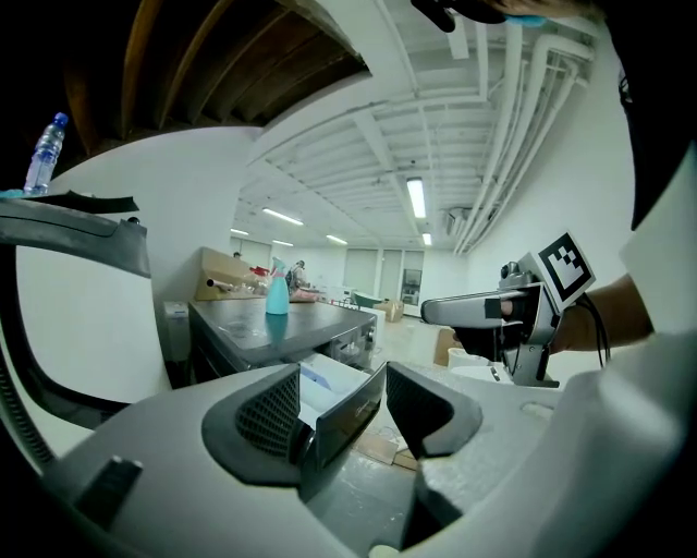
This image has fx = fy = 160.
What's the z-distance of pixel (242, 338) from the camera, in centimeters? 30.1 centimeters
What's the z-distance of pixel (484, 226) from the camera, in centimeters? 277.2 centimeters
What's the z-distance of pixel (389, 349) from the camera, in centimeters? 294.2 centimeters
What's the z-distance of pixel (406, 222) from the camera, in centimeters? 407.2 centimeters
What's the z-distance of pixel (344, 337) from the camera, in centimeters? 44.3 centimeters
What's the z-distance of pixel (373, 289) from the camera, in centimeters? 528.1 centimeters
